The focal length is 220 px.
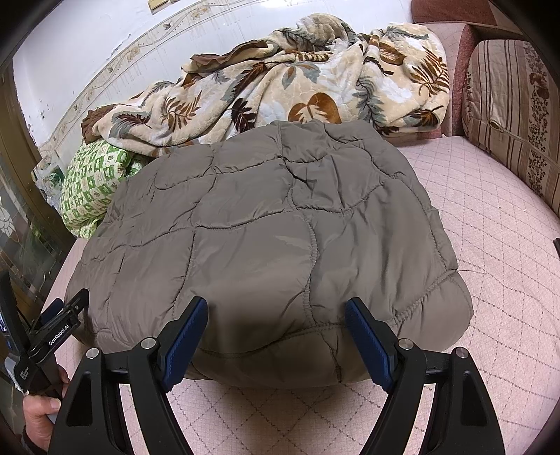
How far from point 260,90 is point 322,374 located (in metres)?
0.478

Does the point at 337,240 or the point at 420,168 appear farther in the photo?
the point at 420,168

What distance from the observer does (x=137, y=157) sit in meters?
0.456

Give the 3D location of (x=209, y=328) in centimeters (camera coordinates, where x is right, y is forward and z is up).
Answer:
(-4.4, 12.8, -5.7)

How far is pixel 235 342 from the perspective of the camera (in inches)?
4.84

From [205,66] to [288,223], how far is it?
576mm

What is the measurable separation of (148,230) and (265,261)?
0.446 ft

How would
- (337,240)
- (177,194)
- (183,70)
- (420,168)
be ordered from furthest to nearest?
(183,70)
(420,168)
(177,194)
(337,240)

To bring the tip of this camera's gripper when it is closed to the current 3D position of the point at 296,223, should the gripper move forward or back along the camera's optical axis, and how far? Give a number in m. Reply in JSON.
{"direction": "forward", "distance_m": 0.034}

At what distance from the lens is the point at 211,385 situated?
0.559 ft

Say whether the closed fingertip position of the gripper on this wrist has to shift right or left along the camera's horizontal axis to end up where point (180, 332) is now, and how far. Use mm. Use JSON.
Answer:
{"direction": "left", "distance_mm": 42}

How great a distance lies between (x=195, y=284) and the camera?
0.145 m

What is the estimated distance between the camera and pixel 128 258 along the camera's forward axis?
179 mm

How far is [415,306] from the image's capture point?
10.3 cm

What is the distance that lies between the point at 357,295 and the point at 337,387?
9.1 centimetres

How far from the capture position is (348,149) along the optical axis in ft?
0.712

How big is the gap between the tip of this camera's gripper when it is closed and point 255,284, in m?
0.019

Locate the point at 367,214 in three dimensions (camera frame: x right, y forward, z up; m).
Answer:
(0.069, 0.152, 0.021)

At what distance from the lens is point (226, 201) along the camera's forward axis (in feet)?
0.630

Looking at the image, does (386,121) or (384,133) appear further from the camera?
(384,133)

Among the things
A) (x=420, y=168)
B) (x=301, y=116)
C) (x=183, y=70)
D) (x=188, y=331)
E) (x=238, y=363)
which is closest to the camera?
(x=188, y=331)

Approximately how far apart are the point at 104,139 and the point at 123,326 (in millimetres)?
542

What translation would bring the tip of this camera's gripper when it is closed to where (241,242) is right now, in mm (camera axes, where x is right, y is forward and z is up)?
(-27, 29, 35)

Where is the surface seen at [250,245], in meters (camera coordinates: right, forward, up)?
(-0.019, 0.155, -0.003)

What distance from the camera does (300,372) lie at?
0.114m

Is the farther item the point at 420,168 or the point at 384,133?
the point at 384,133

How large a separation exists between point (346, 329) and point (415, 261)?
59mm
